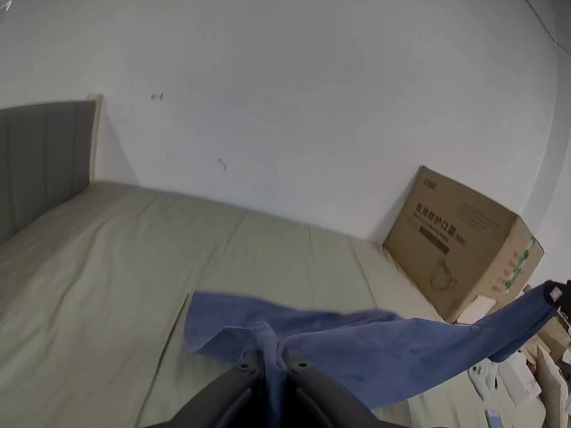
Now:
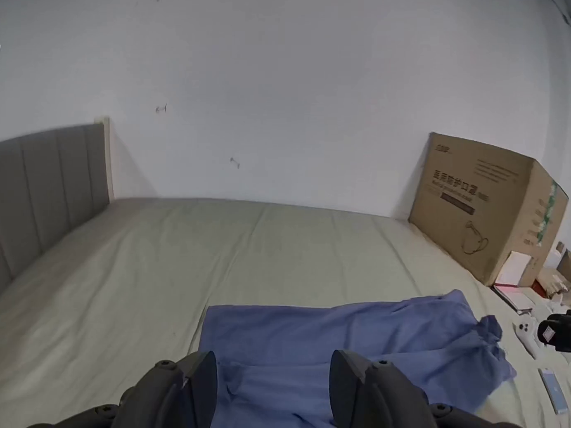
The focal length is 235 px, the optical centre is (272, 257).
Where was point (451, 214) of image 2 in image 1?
[425, 248]
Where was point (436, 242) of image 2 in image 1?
[406, 271]
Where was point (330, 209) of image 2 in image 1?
[309, 224]
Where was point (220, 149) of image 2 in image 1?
[210, 147]
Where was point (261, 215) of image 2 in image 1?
[239, 222]
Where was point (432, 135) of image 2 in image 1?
[422, 168]
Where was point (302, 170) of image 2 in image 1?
[287, 182]
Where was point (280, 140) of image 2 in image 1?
[271, 149]
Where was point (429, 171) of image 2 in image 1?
[411, 203]
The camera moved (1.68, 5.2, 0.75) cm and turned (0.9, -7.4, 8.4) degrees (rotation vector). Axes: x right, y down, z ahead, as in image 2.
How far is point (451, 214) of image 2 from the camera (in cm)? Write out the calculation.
Match in image 1: (425, 248)
Lens distortion: too large to triangulate
Estimated depth ≈ 82.1 cm
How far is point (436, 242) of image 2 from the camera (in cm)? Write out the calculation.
Match in image 1: (406, 271)
Lens distortion: too large to triangulate
Estimated depth ≈ 91.2 cm
